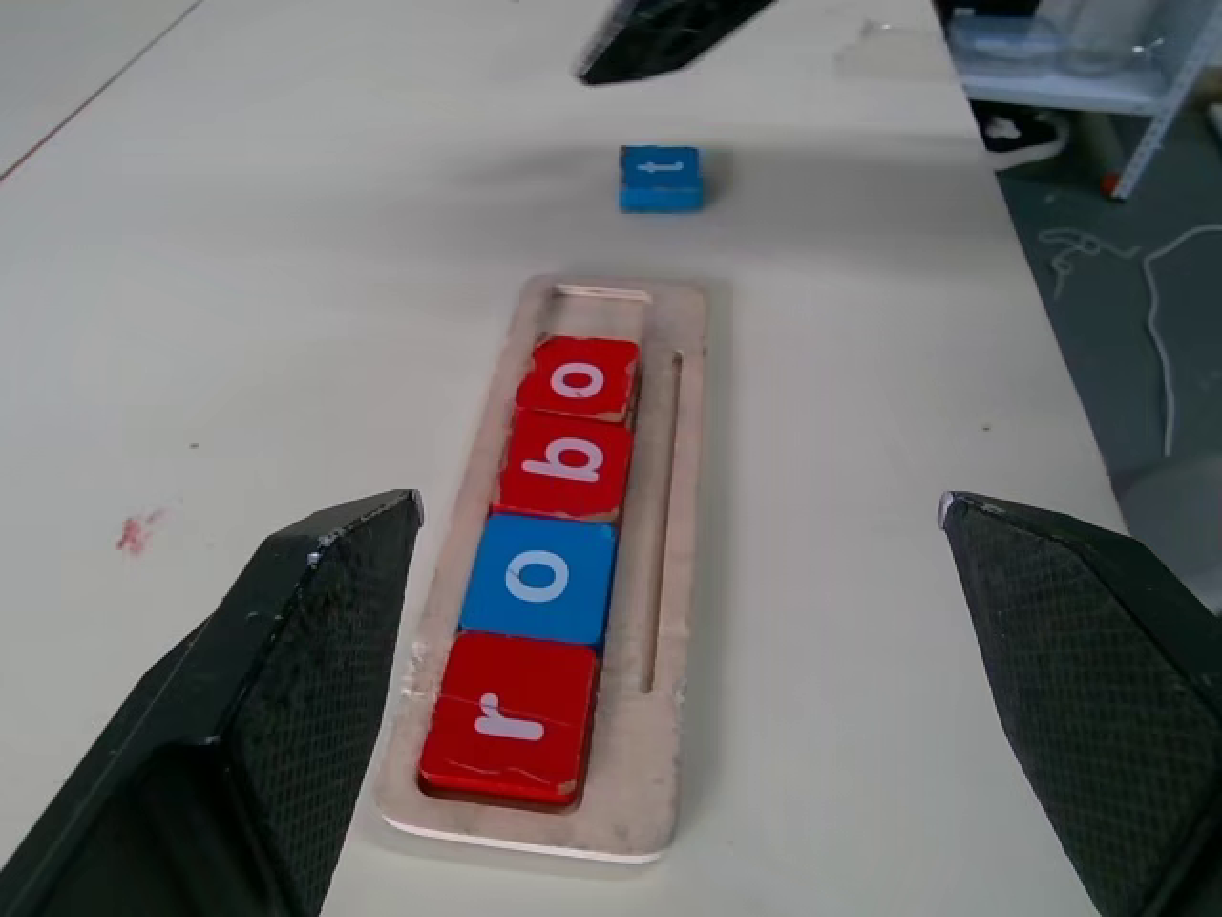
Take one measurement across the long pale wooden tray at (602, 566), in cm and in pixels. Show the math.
Real span ~ 5.9 cm
Opposite edges: (443, 547), (691, 578)
Span in the image = sqrt((691 - 443)**2 + (578 - 547)**2) = 250 px
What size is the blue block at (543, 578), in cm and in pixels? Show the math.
Real span ~ 3.1 cm
Opposite edges: (475, 569), (609, 587)
Span in the image = sqrt((609 - 475)**2 + (587 - 569)**2) = 135 px
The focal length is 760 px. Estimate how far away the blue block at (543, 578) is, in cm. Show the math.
Depth = focal length * real span / span in the image = 760 * 3.1 / 135 = 17.5 cm
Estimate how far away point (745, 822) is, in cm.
14.8
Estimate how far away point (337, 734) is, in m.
0.075
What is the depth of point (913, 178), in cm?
29.6
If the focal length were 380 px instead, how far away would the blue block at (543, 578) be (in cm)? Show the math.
Depth = focal length * real span / span in the image = 380 * 3.1 / 135 = 8.7 cm
